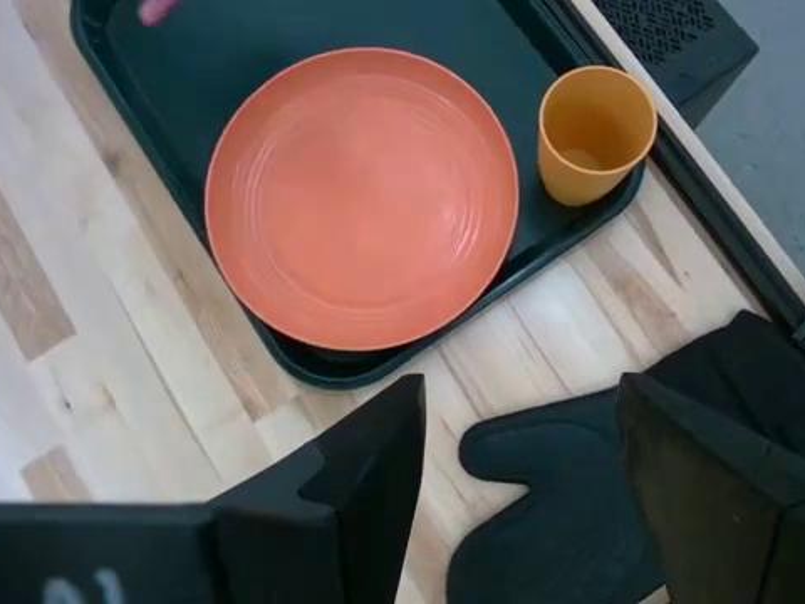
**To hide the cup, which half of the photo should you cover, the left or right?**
right

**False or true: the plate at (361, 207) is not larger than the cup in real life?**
false

